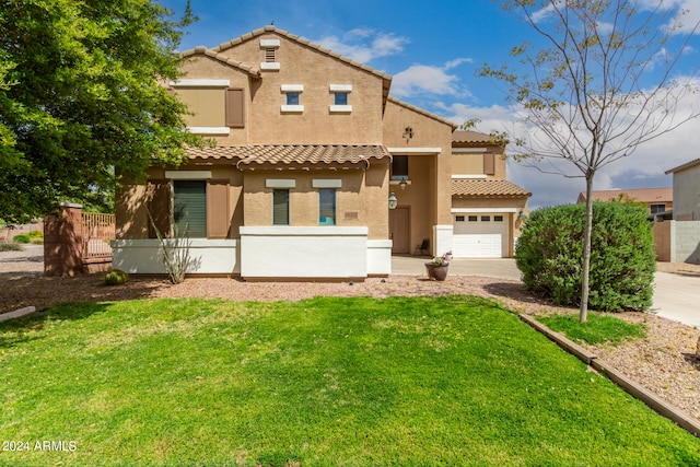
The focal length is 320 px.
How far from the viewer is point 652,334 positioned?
5.70 m

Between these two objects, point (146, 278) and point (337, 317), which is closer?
point (337, 317)

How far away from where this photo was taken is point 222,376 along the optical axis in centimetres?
429

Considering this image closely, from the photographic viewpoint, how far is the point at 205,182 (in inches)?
427

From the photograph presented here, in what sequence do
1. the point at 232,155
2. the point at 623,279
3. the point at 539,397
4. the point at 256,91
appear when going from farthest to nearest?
the point at 256,91
the point at 232,155
the point at 623,279
the point at 539,397

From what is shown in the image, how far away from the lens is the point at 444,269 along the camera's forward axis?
33.1ft

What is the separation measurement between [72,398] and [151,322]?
278 centimetres

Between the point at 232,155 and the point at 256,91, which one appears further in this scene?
the point at 256,91

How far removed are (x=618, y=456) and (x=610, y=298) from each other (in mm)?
4946

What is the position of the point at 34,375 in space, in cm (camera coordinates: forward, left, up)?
(434, 426, -192)

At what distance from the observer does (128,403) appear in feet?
12.1

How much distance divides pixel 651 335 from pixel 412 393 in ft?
16.0

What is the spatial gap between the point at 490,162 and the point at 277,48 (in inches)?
542

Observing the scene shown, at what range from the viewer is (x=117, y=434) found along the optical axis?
3168 mm

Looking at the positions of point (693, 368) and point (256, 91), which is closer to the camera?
point (693, 368)

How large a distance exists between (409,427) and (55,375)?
4.72 metres

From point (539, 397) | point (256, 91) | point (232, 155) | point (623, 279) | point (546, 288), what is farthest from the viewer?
point (256, 91)

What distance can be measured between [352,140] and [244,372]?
1009 centimetres

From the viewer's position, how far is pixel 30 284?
1016cm

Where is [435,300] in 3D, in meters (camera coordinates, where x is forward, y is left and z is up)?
(7.68, -2.05, -1.59)

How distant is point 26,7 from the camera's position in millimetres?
4984

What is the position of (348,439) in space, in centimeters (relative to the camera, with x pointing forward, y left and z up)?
(311, 2, -198)

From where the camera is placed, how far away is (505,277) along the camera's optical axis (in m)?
11.4
